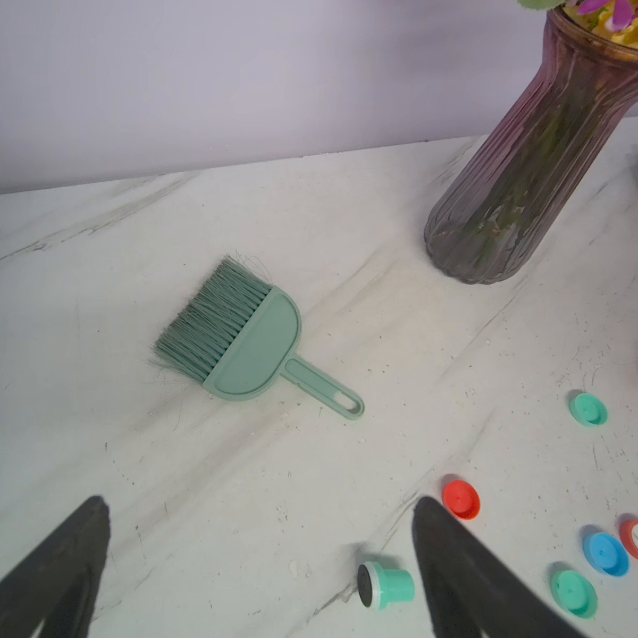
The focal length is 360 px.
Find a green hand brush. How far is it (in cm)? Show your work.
Location: (229, 342)
Opposite edges: (187, 305), (361, 414)
Size in pixels = √((361 − 187)² + (414 − 305)²) = 205 px
Actual size ≈ 19.2 cm
Depth = focal length × actual size / size in pixels = 360 × 19.2 / 205 = 33.7 cm
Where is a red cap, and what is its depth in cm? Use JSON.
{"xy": [460, 493], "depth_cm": 28.9}
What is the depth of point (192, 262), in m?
0.40
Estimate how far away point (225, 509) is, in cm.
28.6
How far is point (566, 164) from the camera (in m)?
0.27
